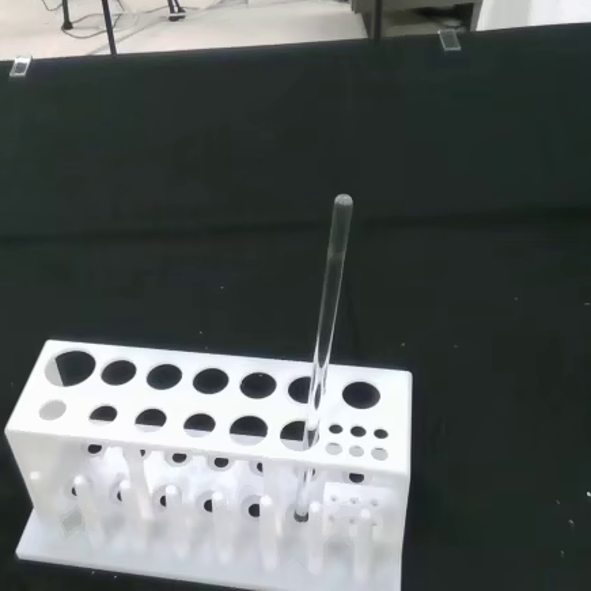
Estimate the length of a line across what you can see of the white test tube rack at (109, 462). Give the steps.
True size: about 22.6 cm
Edges: (13, 452), (407, 486)
Size in pixels = sqrt((407 - 13)^2 + (486 - 452)^2) = 395 px
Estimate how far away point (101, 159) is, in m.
0.826
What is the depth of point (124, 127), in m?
0.867
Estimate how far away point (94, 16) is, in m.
2.722
